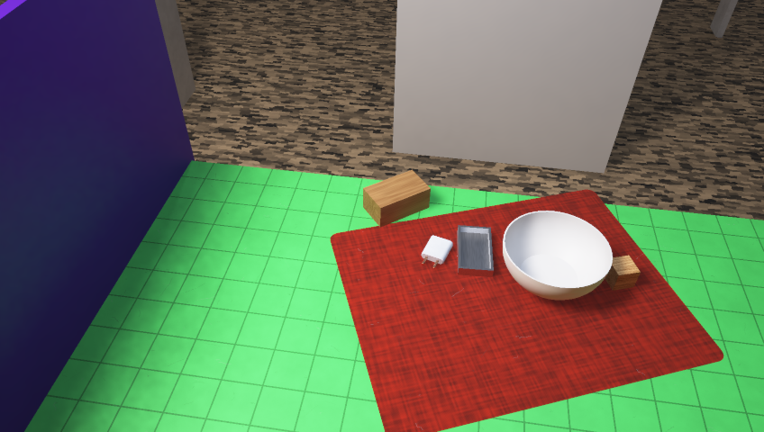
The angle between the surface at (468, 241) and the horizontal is 0 degrees.
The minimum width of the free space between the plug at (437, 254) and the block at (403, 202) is 0.070 metres.
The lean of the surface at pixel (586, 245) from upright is 27 degrees.
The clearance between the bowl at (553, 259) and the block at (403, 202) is 0.162 metres.
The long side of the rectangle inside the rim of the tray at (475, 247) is 0.091 metres.
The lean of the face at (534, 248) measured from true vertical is 47 degrees.
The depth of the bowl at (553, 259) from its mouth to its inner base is 0.064 metres.
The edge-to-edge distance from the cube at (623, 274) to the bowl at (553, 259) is 0.013 metres.
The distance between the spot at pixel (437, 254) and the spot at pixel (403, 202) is 0.115 metres.
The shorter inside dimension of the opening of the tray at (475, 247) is 0.047 metres.
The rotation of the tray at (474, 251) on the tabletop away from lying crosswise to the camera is 85 degrees.
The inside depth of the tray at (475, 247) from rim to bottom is 0.012 metres.
